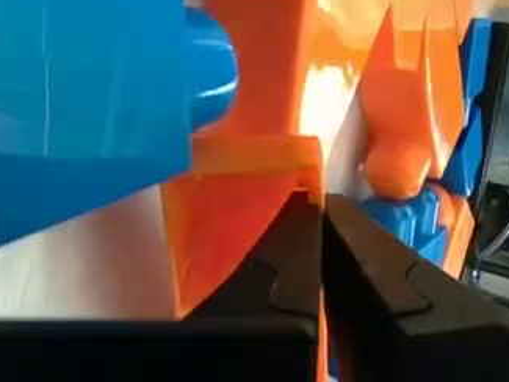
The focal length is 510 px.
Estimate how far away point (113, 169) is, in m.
0.079
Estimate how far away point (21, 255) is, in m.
0.104
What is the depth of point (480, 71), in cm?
27.1
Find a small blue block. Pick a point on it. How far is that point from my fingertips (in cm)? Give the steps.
Where the fingertips would meet: pixel (315, 224), depth ≈ 10.9 cm
Small blue block: pixel (475, 47), depth ≈ 24.8 cm
Forward = object depth − fingertip depth = 24.8 − 10.9 = 13.9 cm
Right of the fingertips ≈ 9.2 cm
Down from the fingertips ≈ -6.2 cm
Straight-line distance = √(forward² + right² + down²) = √(13.9² + 9.2² + (-6.2)²) = 17.8 cm
